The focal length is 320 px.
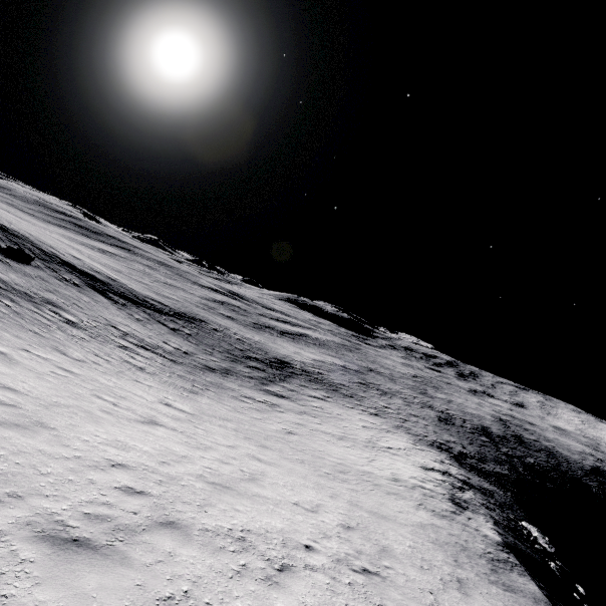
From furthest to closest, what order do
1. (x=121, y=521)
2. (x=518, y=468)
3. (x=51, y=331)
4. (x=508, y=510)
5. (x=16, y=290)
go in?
(x=518, y=468)
(x=508, y=510)
(x=16, y=290)
(x=51, y=331)
(x=121, y=521)

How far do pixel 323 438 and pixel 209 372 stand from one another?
436 inches

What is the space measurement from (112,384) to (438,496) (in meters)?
17.0

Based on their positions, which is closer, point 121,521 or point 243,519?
point 121,521

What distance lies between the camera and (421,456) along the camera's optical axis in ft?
83.6

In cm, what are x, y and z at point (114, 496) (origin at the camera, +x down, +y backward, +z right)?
(357, -598, -347)

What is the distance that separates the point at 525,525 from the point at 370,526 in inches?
668

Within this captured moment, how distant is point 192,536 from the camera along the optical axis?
5.75m

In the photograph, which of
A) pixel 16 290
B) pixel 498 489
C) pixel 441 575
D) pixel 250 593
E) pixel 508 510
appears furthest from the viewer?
pixel 498 489

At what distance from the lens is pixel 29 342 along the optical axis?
13.6m

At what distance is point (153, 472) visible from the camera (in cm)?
757

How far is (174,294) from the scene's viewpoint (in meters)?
54.8

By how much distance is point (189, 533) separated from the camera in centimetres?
580

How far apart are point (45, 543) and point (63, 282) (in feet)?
96.9

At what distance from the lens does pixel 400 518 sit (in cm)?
1157

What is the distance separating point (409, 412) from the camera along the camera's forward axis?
136 feet

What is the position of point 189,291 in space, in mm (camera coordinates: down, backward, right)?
(-2305, -68791, -24205)

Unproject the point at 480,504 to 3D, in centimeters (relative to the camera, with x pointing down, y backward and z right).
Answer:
(1241, -1950, 1089)

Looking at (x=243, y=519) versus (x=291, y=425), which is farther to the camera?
(x=291, y=425)

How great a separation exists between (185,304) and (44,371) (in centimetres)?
4002

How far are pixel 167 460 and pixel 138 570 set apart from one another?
4408 mm

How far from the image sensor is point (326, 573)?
636 cm
